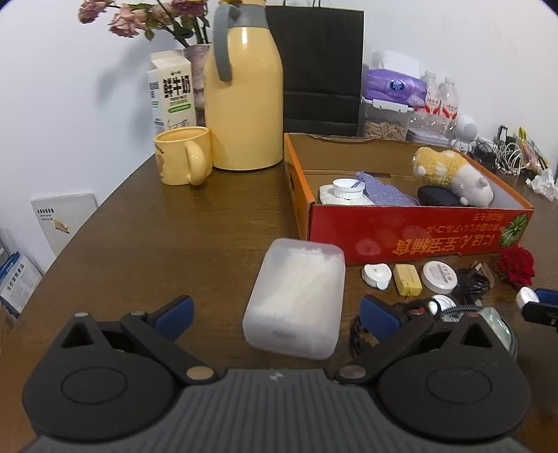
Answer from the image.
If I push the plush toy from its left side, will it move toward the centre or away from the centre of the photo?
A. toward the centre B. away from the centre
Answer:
B.
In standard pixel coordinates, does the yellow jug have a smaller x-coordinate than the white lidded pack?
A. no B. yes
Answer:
B.
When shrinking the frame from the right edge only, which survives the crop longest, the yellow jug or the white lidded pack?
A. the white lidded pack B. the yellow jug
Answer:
B.
